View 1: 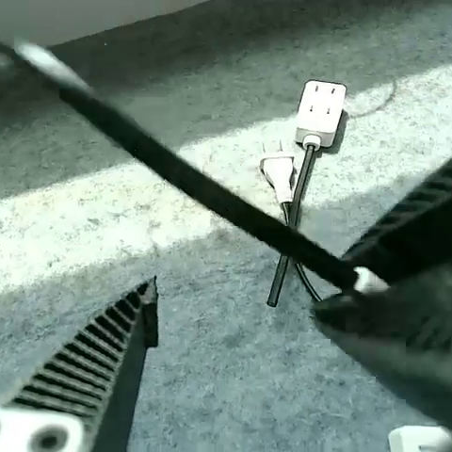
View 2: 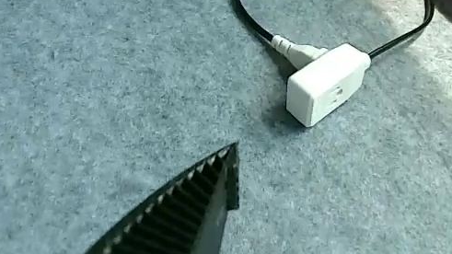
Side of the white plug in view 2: right.
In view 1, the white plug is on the right.
